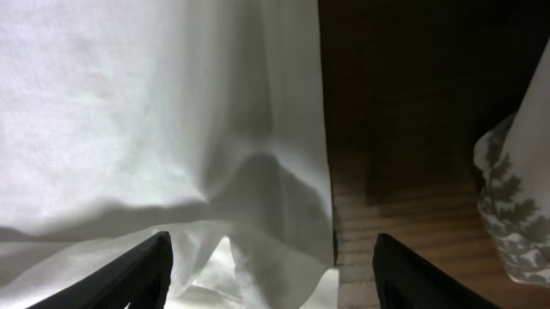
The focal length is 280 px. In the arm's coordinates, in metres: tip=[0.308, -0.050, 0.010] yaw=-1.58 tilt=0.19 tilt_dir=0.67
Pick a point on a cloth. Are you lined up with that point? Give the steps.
Cloth: at (163, 125)
Spot straight below the gripper: (278, 222)
Error right in the picture ~ -0.046 m
Error up in the picture ~ 0.040 m
Picture right, in the arm's axes = (cos(yaw), sin(yaw)) = (cos(-1.58), sin(-1.58)) = (-0.009, -1.000)
Picture up, in the arm's axes = (-sin(yaw), cos(yaw)) = (1.000, -0.009)
Move = error right * picture right + error up * picture up = -0.046 * (-0.009, -1.000) + 0.040 * (1.000, -0.009) = (0.040, 0.046) m
Goal = tip + move = (0.308, -0.050) + (0.040, 0.046) = (0.348, -0.004) m
Length of the move = sqrt(0.040**2 + 0.046**2) = 0.061 m
Lined up (within 0.02 m)? 0.061 >= 0.02, so no
